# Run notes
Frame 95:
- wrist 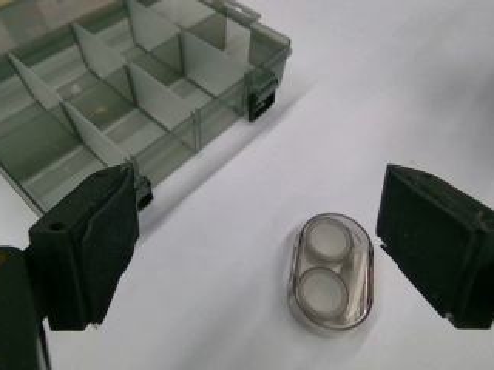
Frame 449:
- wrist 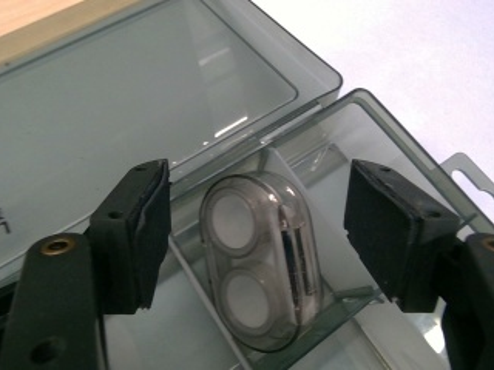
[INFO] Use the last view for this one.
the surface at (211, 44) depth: 0.181 meters
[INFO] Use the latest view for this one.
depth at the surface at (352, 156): 0.166 meters
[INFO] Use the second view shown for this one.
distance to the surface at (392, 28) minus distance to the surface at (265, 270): 0.096 meters
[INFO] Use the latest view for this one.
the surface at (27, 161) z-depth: 0.149 meters
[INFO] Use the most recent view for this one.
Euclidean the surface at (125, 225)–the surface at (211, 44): 0.143 meters
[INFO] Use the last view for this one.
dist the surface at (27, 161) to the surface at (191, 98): 0.082 meters
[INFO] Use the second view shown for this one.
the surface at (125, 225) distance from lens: 0.066 meters
